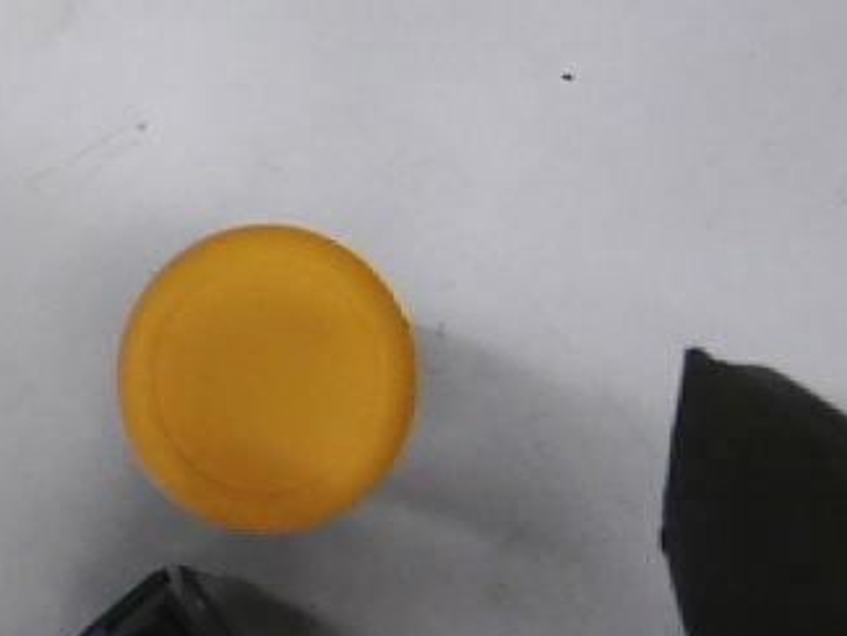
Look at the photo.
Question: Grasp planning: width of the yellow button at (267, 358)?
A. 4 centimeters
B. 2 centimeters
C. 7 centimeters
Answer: A

